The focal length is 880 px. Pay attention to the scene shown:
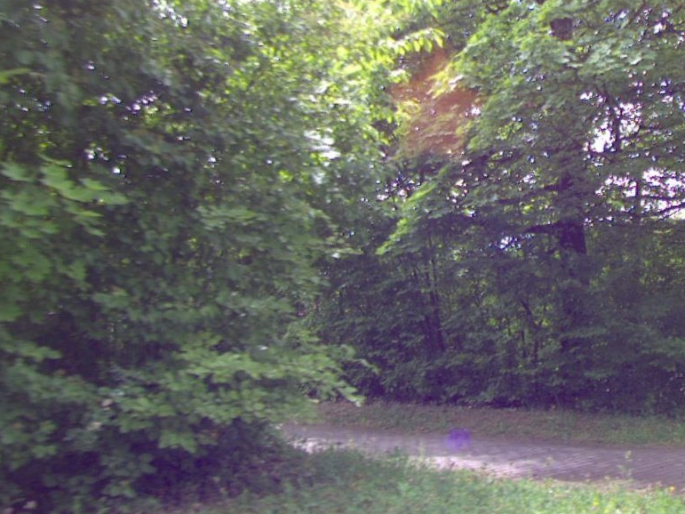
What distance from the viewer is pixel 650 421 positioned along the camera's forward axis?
31.3ft

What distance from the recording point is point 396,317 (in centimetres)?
1289

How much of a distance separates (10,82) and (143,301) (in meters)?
1.44

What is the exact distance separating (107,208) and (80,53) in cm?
79

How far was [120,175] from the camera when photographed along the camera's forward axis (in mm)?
5091

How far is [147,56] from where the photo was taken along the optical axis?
482cm

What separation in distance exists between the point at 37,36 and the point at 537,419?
7494 mm

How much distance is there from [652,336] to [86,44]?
772 cm

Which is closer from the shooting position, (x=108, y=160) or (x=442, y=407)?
(x=108, y=160)

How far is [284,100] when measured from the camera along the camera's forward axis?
664 cm

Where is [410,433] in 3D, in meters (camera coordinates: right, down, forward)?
(0.82, 1.99, 10.27)

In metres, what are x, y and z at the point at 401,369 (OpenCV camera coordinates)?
(0.88, 1.60, 12.91)

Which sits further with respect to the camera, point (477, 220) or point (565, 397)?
point (477, 220)

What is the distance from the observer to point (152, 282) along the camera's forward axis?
5.15m

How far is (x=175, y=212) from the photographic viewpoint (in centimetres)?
521

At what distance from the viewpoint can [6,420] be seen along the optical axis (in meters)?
4.38

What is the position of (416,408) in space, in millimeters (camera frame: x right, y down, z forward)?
(1020, 1993, 11936)

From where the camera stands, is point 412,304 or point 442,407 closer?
point 442,407

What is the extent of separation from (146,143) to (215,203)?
1.73ft

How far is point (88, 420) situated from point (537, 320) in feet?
23.5

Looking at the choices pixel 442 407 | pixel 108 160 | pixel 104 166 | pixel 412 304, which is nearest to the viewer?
pixel 104 166

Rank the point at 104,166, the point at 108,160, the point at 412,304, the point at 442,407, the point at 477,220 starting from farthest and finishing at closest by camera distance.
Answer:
the point at 477,220 > the point at 412,304 > the point at 442,407 > the point at 108,160 > the point at 104,166

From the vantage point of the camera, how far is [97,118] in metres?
6.13
